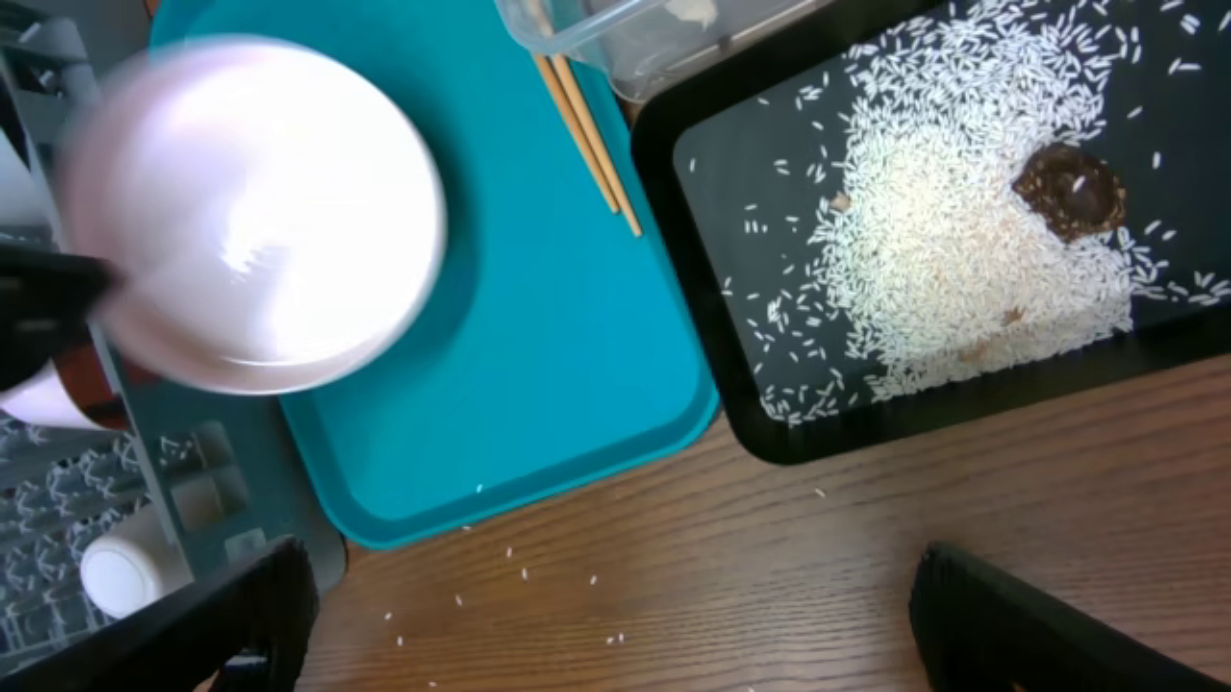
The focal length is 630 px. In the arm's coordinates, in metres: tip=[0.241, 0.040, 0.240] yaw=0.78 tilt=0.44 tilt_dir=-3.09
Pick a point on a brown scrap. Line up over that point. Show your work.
Brown scrap: pixel (1072, 187)
Spot straight below the gripper: (771, 349)
Offset right in the picture ≈ 0.122 m
Offset up in the picture ≈ 0.076 m
Picture right, in the arm's axes = (cos(yaw), sin(yaw)) = (cos(0.78), sin(0.78)) = (0.711, 0.703)
Picture up, in the arm's axes = (-sin(yaw), cos(yaw)) = (-0.703, 0.711)
Move = offset right * picture right + offset up * picture up = 0.122 * (0.711, 0.703) + 0.076 * (-0.703, 0.711) = (0.033, 0.140) m
New position = tip + move = (0.241, 0.040) + (0.033, 0.140) = (0.274, 0.180) m
Length of the move = sqrt(0.033^2 + 0.140^2) = 0.144 m
Lined up already (within 0.02 m)? 0.144 >= 0.02, so no
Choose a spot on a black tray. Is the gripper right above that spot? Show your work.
Black tray: pixel (772, 433)
Spot straight below the gripper: (771, 349)
Offset right in the picture ≈ 0.003 m
Offset up in the picture ≈ -0.044 m
Picture right, in the arm's axes = (cos(yaw), sin(yaw)) = (cos(0.78), sin(0.78)) = (0.711, 0.703)
Picture up, in the arm's axes = (-sin(yaw), cos(yaw)) = (-0.703, 0.711)
Move = offset right * picture right + offset up * picture up = 0.003 * (0.711, 0.703) + (-0.044) * (-0.703, 0.711) = (0.033, -0.029) m
New position = tip + move = (0.241, 0.040) + (0.033, -0.029) = (0.274, 0.011) m
Length of the move = sqrt(0.033^2 + (-0.029)^2) = 0.044 m
Lined up (within 0.02 m)? 0.044 >= 0.02, so no
